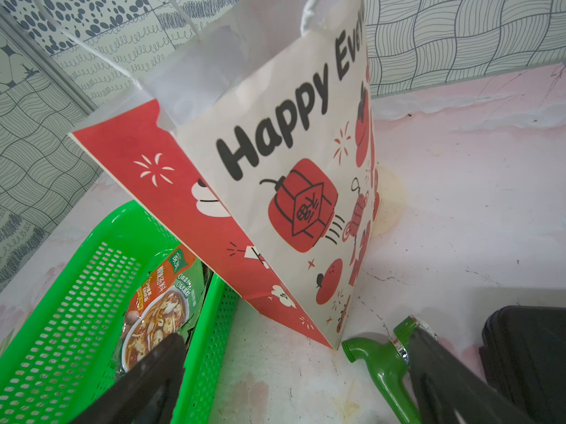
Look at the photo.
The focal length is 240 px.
(1) Estimate the true distance between the case located at [562, 348] and the table located at [508, 183]. (in centimetres) Just the number.
Solution: 22
(2) Work out how far the case located at [562, 348] is from the camera's viewpoint. (in centimetres) Just the number.
Solution: 16
(3) Estimate depth: the spot at [474, 53]. (in centimetres) Just the number.
Solution: 44
(4) Can you see whether the bag located at [287, 147] or the table located at [508, 183] is farther from the camera?
Solution: table
(5) How far does the camera sit from the spot at [559, 396]? (in centimetres) Just the number.
Solution: 15
(6) the spot at [56, 253] further than 40 centimetres from cam
(Y/N)
Solution: Y
(7) Report the depth value at the spot at [225, 119]. (in centimetres) Just the number.
Solution: 9
